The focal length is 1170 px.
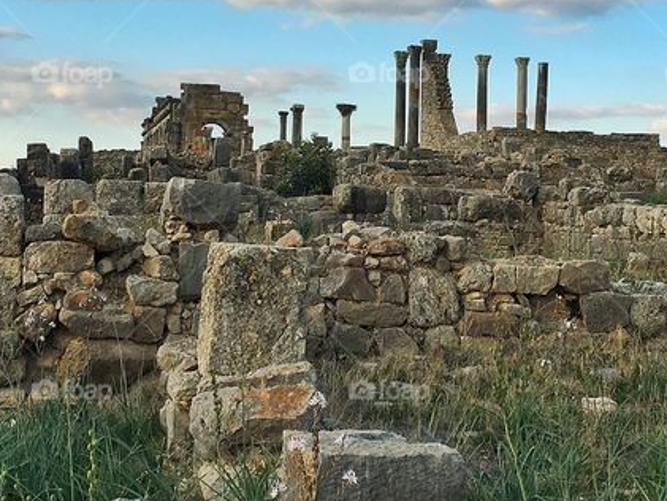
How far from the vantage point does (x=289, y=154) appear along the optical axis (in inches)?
945

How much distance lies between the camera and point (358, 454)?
4305 millimetres

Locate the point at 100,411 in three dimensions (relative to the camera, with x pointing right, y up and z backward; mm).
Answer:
(-1305, -897, -6664)

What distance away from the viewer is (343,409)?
6.64m

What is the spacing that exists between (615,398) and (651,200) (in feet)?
42.1

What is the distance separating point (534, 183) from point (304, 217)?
6.04 meters

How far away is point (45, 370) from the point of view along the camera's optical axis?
24.9 ft

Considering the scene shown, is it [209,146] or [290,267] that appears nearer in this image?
[290,267]

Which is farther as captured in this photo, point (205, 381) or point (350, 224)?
point (350, 224)

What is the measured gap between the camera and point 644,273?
10676 mm

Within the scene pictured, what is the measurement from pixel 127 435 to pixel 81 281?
1.51m

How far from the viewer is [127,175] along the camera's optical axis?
68.8 ft

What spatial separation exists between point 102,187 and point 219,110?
51.4 ft

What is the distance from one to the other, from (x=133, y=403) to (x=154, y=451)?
3.12ft

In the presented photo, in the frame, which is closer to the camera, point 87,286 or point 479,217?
point 87,286

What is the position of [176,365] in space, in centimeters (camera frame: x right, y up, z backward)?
(-95, -69, -720)

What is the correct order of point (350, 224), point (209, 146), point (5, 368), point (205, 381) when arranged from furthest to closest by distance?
point (209, 146) → point (350, 224) → point (5, 368) → point (205, 381)

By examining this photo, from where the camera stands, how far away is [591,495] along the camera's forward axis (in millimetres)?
4938

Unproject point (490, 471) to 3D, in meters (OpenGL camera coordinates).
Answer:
(0.71, -0.99, -5.32)

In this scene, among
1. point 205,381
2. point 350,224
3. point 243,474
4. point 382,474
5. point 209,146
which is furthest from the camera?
point 209,146

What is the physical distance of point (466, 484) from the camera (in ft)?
15.3

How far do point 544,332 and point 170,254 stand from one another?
2.68 m

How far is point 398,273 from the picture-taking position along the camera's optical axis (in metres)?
8.56
